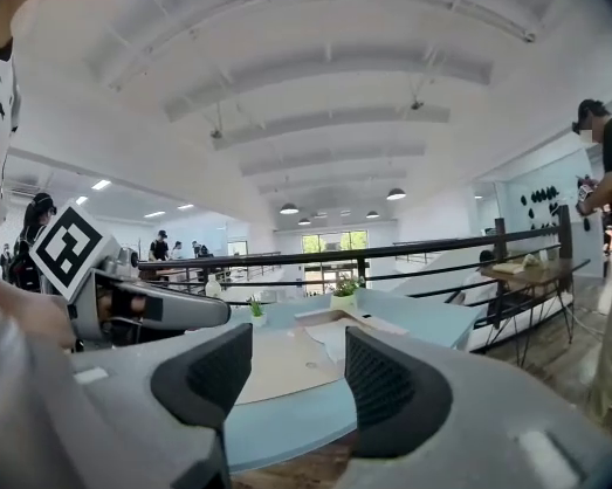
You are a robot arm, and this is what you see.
Determine the additional camera distance of the spot at (300, 177) over the spot at (332, 346). about 5.3 meters
Which is more close to camera, the spot at (393, 179) or the spot at (288, 125)? the spot at (288, 125)
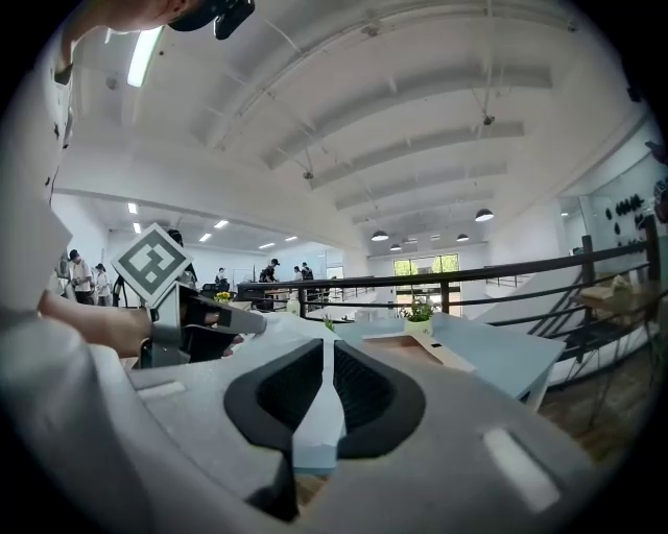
Determine the additional camera distance of the spot at (293, 244) over the spot at (215, 175). about 4.0 meters
Which is more close to camera, the spot at (401, 154) or the spot at (395, 239)? the spot at (401, 154)
